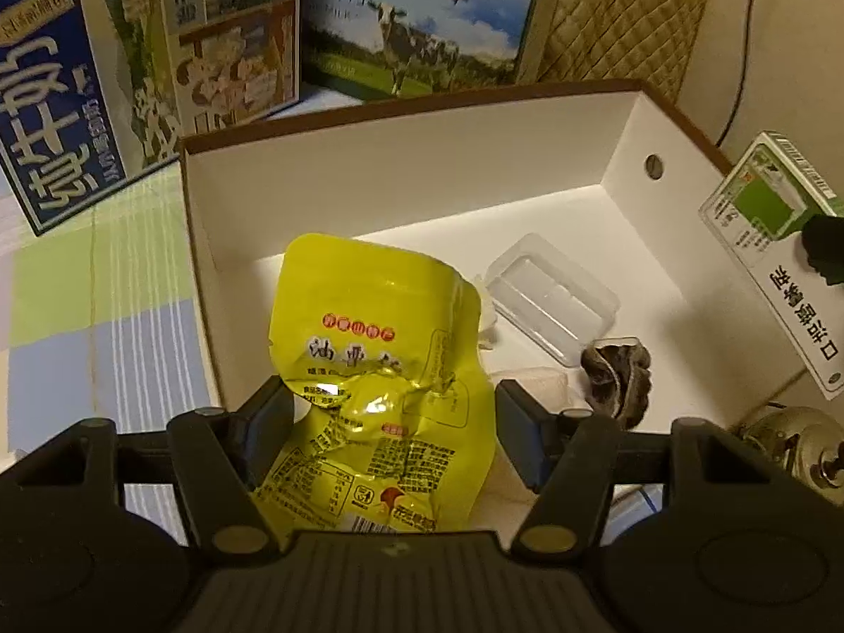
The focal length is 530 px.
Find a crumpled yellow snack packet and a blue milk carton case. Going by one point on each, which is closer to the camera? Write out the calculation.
Crumpled yellow snack packet: pixel (371, 369), depth: about 14.2 cm
Blue milk carton case: pixel (127, 39), depth: about 32.1 cm
Compare the depths: 14.2 < 32.1
Answer: crumpled yellow snack packet
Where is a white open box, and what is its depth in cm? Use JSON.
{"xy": [618, 146], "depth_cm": 42.0}
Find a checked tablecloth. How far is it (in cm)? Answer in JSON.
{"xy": [20, 307], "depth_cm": 32.1}
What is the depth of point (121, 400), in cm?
29.3
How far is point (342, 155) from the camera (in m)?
0.325
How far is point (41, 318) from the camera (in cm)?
31.9
